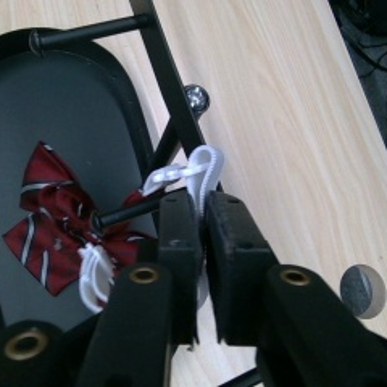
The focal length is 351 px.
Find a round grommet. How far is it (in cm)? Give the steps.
Location: (361, 290)
Edges: (345, 272), (381, 308)
Apparent size = sqrt((381 - 345)**2 + (308 - 272)**2) = 51 px
Physical size ~ 4.9 cm
Distance from the camera = focal length * physical size / apparent size = 351 * 4.9 / 51 = 33.7 cm
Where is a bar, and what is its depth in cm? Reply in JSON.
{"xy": [161, 55], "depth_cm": 12.3}
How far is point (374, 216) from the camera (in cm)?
34.9
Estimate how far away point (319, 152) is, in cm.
35.1
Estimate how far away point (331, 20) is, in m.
0.387
